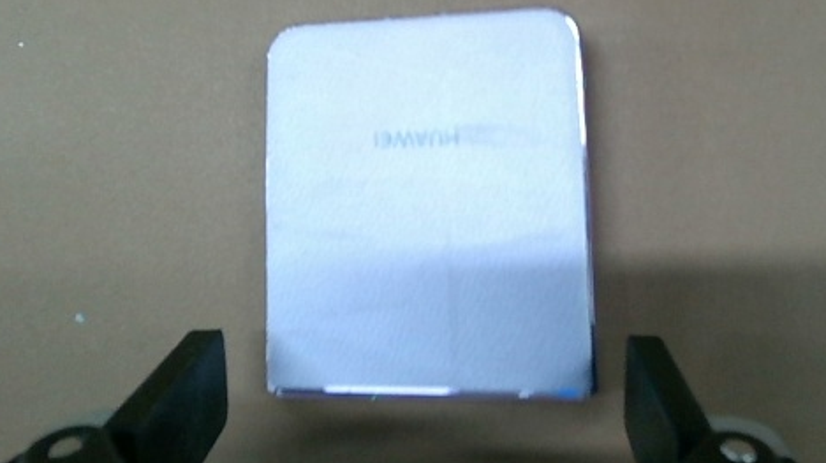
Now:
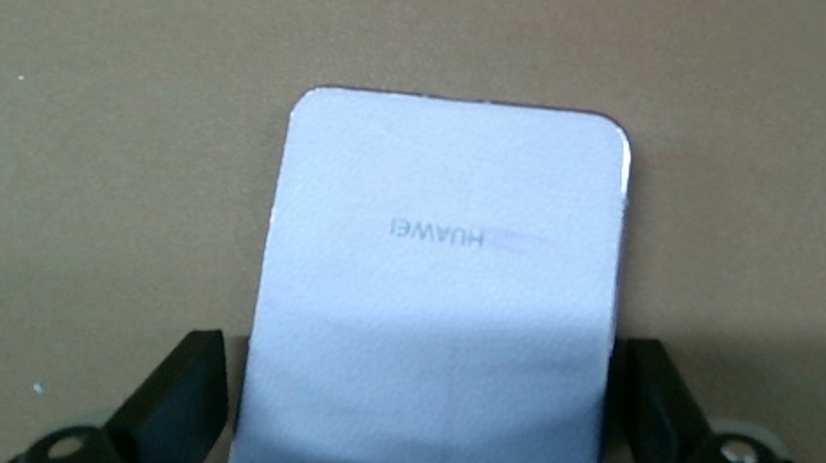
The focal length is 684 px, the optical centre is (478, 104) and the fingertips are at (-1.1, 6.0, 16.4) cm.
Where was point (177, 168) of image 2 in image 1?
[175, 110]
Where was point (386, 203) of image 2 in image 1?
[367, 120]
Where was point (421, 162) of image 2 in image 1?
[394, 77]
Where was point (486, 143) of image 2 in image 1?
[448, 51]
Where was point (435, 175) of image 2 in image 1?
[408, 87]
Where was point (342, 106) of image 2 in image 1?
[313, 40]
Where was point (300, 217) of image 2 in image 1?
[292, 146]
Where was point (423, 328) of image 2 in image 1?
[417, 224]
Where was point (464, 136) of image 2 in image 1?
[427, 48]
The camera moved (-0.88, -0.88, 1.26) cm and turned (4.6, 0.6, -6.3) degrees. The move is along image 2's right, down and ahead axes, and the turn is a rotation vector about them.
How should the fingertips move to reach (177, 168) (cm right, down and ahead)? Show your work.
Same point in image 1: (175, 110)
Lens distortion: small
Without the rotation = (175, 110) rotated by (-4.6, -0.6, 6.3) degrees = (164, 131)
Parallax in y = 131 - 168 = -37 px
Pixels from centre = 131 - 104 = 27 px
Depth = (focal length · move down - pixels from centre · move ahead) / parallax = (684 · (-0.88) - 27 · 1.26) / (-37) = (-601.92 - 34.02) / (-37) = -635.94 / (-37) = 17.2 cm
Right of the camera = (x - centre x) · depth / focal length = (177 - 478) · 17.2 / 684 = -7.6 cm
Down from the camera = (y - centre y) · depth / focal length = (168 - 104) · 17.2 / 684 = 1.6 cm
From the fingertips = (right, down, depth) - fingertips = (-7.6, 1.6, 17.2) - (-1.1, 6.0, 16.4) = (-6.5, -4.4, 0.8) cm
Between the fingers? no
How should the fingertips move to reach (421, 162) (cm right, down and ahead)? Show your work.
Same point in image 1: (394, 77)
Lens distortion: small
Without the rotation = (394, 77) rotated by (-4.6, -0.6, 6.3) degrees = (387, 122)
Parallax in y = 122 - 162 = -40 px
Pixels from centre = 122 - 104 = 18 px
Depth = (focal length · move down - pixels from centre · move ahead) / parallax = (684 · (-0.88) - 18 · 1.26) / (-40) = (-601.92 - 22.68) / (-40) = -624.6 / (-40) = 15.6 cm
Right of the camera = (x - centre x) · depth / focal length = (421 - 478) · 15.6 / 684 = -1.3 cm
Down from the camera = (y - centre y) · depth / focal length = (162 - 104) · 15.6 / 684 = 1.3 cm
From the fingertips = (right, down, depth) - fingertips = (-1.3, 1.3, 15.6) - (-1.1, 6.0, 16.4) = (-0.2, -4.7, -0.8) cm
Between the fingers? no
